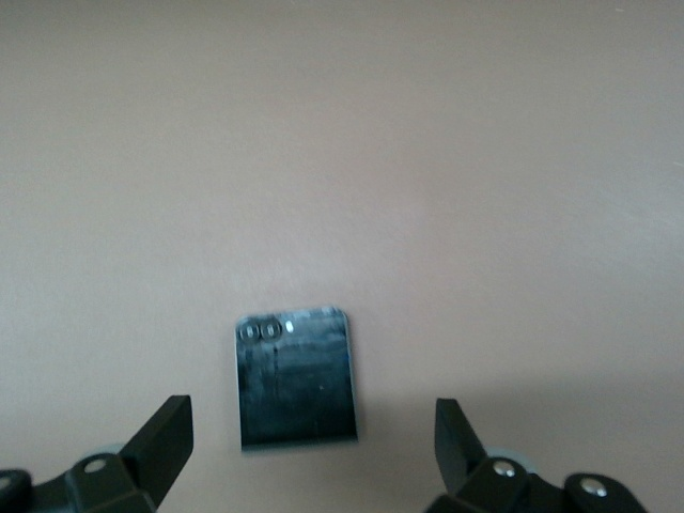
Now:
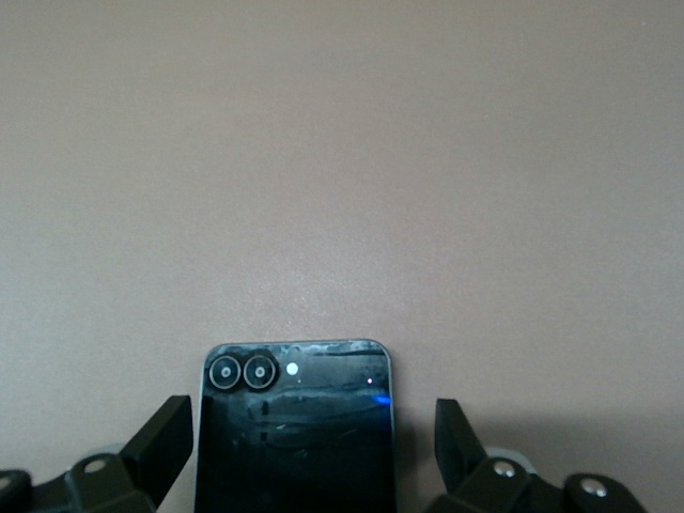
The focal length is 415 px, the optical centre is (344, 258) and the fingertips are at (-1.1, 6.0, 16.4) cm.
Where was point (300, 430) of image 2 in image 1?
[297, 364]
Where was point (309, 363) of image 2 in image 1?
[300, 324]
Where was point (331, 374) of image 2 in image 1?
[313, 329]
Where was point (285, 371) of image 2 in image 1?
[286, 329]
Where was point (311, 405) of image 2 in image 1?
[302, 349]
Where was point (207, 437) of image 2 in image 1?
[242, 375]
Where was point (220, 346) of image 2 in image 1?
[242, 317]
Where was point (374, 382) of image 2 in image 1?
[338, 332]
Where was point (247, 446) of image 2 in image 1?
[267, 377]
